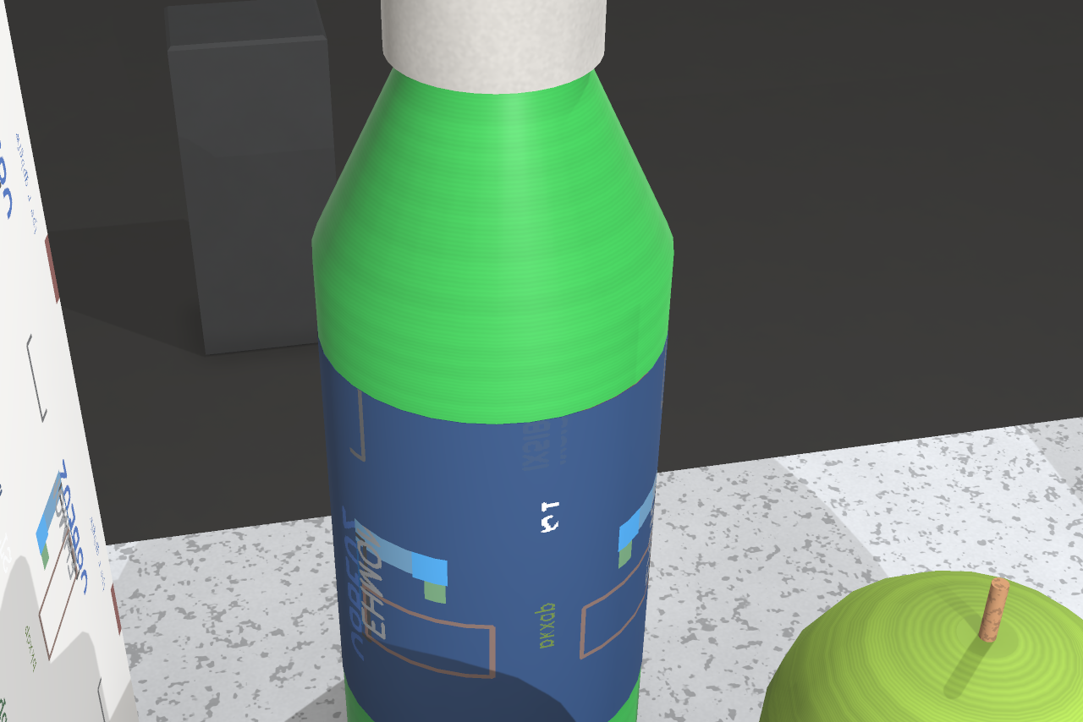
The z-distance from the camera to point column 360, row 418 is 22 centimeters.
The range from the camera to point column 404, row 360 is 21 centimeters.
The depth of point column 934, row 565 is 32 centimeters.
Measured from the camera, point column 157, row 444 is 171 centimeters away.
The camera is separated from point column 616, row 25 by 268 centimeters.
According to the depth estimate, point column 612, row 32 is 265 centimeters from the camera.
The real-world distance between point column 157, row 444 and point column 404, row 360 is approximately 155 centimeters.
